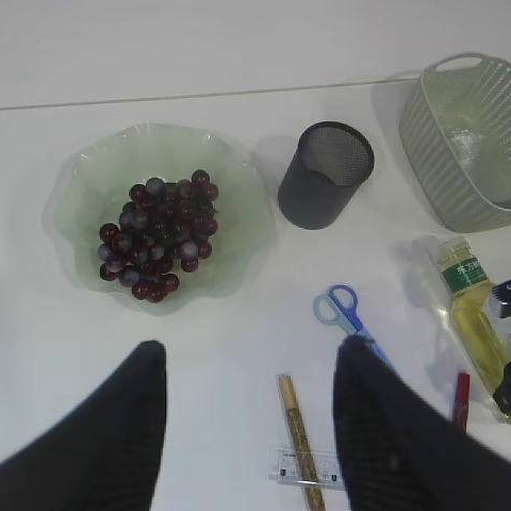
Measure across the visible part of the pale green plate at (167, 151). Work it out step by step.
True size ≈ 21.2 cm
Edge pixels: (69, 242), (263, 186)
Apparent size = √((263 − 69)² + (242 − 186)²) = 202 px
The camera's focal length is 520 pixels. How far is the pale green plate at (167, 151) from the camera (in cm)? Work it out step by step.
Depth = focal length × true size / apparent size = 520 × 21.2 / 202 = 54.6 cm
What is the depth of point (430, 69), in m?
0.642
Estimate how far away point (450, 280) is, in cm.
60.7
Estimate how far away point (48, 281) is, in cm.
54.9
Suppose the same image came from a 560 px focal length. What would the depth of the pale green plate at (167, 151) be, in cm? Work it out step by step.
Depth = focal length × true size / apparent size = 560 × 21.2 / 202 = 58.8 cm
